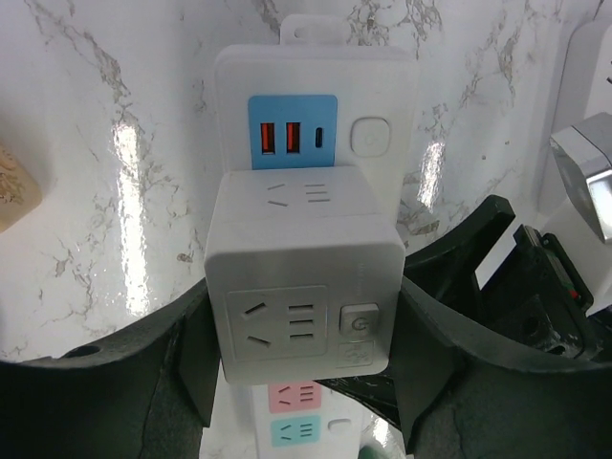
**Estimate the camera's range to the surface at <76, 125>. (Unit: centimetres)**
20.5 centimetres

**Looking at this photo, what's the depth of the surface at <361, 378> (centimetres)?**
19.0 centimetres

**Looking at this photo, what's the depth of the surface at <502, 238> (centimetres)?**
32.1 centimetres

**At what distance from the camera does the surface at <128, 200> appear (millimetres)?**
226 millimetres

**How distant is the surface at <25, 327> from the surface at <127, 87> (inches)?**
6.4 inches

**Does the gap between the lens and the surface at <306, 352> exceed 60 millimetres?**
yes

